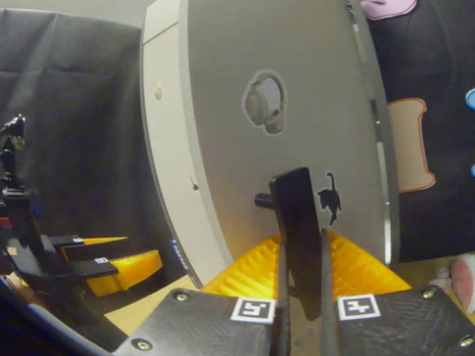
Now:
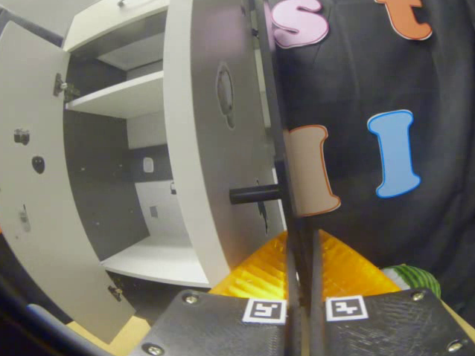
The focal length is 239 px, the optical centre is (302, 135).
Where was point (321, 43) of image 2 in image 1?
[411, 14]
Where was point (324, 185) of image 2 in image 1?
[420, 161]
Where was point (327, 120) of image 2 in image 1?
[425, 93]
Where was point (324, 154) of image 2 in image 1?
[422, 129]
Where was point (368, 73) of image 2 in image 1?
[464, 44]
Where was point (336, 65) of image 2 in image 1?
[431, 36]
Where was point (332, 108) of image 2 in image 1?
[430, 81]
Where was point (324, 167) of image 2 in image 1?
[422, 143]
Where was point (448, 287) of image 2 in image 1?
out of view
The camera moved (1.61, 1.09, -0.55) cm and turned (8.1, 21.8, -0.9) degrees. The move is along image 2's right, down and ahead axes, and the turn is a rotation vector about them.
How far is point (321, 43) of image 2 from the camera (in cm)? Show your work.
In image 1: (411, 14)
Lens distortion: too large to triangulate
Depth by eye ≈ 42.7 cm
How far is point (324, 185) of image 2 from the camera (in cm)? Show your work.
In image 1: (420, 161)
Lens distortion: too large to triangulate
Depth by eye ≈ 43.3 cm
